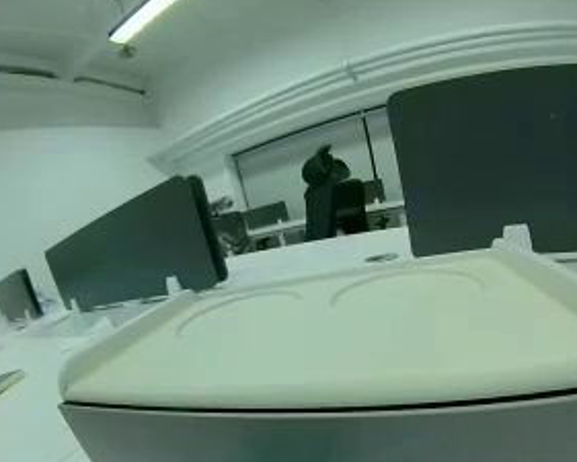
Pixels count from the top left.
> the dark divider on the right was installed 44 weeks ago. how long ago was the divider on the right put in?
it was put in 44 weeks ago.
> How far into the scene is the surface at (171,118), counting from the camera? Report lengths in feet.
14.0
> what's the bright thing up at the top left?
a ceiling light
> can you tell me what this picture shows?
it shows a white office-like room with dark desk dividers, white desks and a smooth cream surface up close in front.
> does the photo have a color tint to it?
yes, a greenish one
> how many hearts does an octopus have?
three
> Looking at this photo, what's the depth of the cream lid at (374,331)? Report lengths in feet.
0.4
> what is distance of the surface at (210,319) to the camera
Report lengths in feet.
0.5
